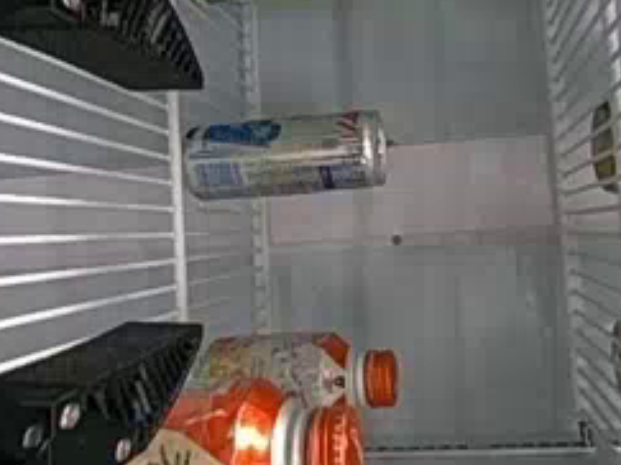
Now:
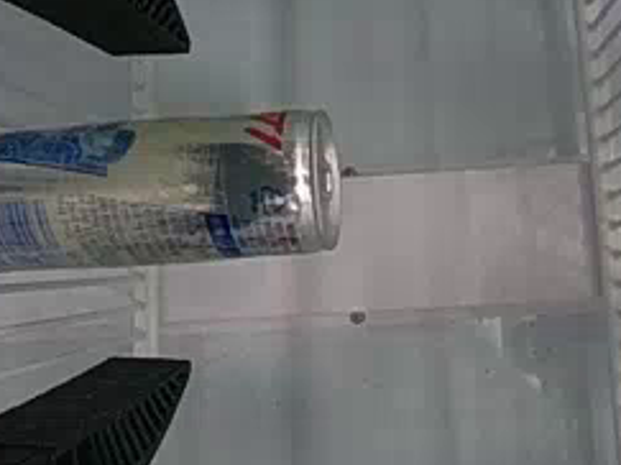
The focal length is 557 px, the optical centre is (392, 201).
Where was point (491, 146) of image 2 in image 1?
[486, 123]
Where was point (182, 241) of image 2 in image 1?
[306, 181]
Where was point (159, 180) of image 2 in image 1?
[296, 149]
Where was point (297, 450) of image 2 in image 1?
[360, 325]
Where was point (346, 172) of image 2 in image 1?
[389, 143]
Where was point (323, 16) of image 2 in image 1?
[370, 36]
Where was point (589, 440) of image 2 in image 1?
[551, 317]
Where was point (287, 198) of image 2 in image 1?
[360, 157]
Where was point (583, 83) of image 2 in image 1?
[549, 80]
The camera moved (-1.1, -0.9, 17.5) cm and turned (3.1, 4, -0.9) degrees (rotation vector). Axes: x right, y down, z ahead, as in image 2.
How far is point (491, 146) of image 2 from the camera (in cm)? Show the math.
Match in image 1: (486, 123)
Lens distortion: small
Without the rotation = (486, 123) rotated by (-3.1, -4, 0.9) degrees = (447, 155)
Shift in x = 447 - 491 = -44 px
Pixels from centre = 447 - 392 = 55 px
Depth = (focal length × move right - pixels from centre × move ahead) / shift = (557 × (-1.1) - 55 × 17.5) / (-44) = (-612.7 - 962.5) / (-44) = -1575.2 / (-44) = 35.8 cm
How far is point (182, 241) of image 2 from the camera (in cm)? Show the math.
Match in image 1: (306, 181)
Lens distortion: small
Without the rotation = (306, 181) rotated by (-3.1, -4, 0.9) degrees = (266, 209)
Shift in x = 266 - 182 = 84 px
Pixels from centre = 266 - 392 = -126 px
Depth = (focal length × move right - pixels from centre × move ahead) / shift = (557 × (-1.1) - (-126) × 17.5) / 84 = (-612.7 - (-2205)) / 84 = 1592.3 / 84 = 19.0 cm
